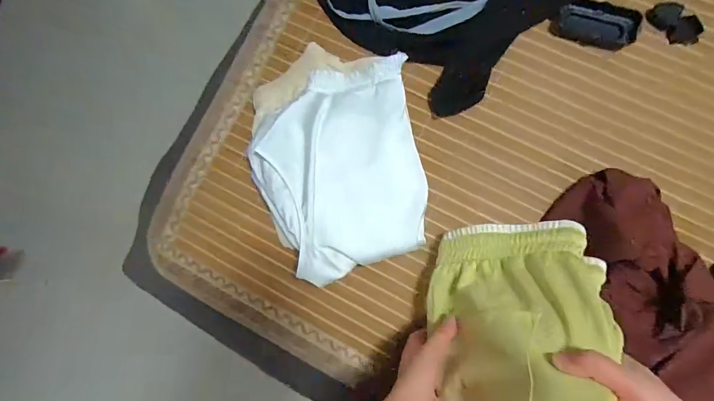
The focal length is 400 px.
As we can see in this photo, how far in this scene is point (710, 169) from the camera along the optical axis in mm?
553

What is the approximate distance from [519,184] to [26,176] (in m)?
1.471

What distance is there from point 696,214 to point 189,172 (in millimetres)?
738

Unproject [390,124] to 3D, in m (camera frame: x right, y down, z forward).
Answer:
(0.046, -0.105, 0.552)

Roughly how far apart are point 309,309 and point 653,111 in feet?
1.903

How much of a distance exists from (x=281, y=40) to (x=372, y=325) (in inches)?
18.07

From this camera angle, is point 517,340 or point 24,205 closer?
point 517,340

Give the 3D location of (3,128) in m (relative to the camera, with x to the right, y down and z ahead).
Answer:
(-1.078, -0.219, 1.215)

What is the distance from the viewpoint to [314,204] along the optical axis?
0.545 metres

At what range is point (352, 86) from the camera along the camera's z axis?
0.564m

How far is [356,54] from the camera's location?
2.011 feet

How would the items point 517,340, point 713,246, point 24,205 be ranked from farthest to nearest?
point 24,205, point 713,246, point 517,340

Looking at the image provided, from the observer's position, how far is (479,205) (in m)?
0.585

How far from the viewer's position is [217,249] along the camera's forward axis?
2.030 ft

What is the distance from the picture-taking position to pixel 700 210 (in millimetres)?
554

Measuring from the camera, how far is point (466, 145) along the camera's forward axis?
0.586 metres

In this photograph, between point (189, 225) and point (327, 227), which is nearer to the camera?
point (327, 227)

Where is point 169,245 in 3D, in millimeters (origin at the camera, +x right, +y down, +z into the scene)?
(-295, 71, 627)

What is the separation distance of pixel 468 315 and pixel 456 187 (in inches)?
8.03

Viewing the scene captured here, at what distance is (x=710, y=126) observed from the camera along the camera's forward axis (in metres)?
0.552

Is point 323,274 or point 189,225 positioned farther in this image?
point 189,225

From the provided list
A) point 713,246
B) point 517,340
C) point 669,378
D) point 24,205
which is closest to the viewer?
point 517,340

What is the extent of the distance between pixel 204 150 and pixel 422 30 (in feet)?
1.242
